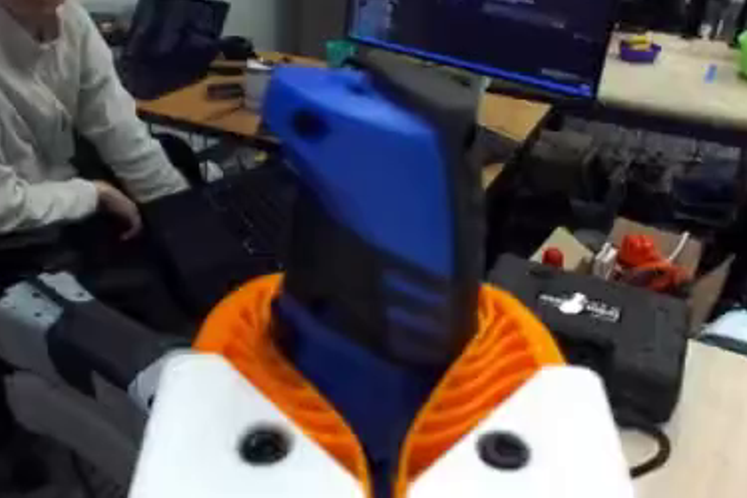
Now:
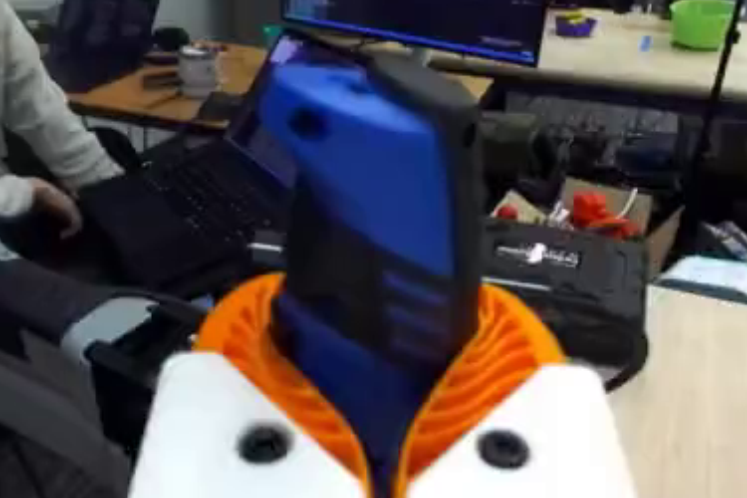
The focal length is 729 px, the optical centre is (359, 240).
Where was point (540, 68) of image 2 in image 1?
[600, 96]
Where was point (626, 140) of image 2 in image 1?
[685, 166]
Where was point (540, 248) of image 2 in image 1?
[583, 298]
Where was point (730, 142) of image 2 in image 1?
out of view
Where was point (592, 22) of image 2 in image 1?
[657, 49]
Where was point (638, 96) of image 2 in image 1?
[699, 129]
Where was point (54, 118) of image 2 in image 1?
[123, 125]
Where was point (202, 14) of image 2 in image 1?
[268, 27]
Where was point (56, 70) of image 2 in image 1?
[127, 77]
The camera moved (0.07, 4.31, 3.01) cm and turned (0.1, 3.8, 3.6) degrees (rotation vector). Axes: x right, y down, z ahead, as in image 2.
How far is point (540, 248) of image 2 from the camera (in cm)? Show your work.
Same point in image 1: (583, 298)
Lens distortion: small
Corrected for the turn = (583, 298) rotated by (-0.1, -3.8, -3.6) degrees = (534, 286)
Parallax in y = 286 - 248 = 38 px
Pixels from centre = 286 - 240 = 46 px
Depth = (focal length * move down - pixels from centre * move ahead) / parallax = (729 * 4.31 - 46 * 3.01) / 38 = (3141.99 - 138.46) / 38 = 3003.53 / 38 = 79.0 cm
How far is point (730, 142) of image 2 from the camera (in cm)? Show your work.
Same point in image 1: out of view, so can't triangulate
Depth ~ 231.9 cm
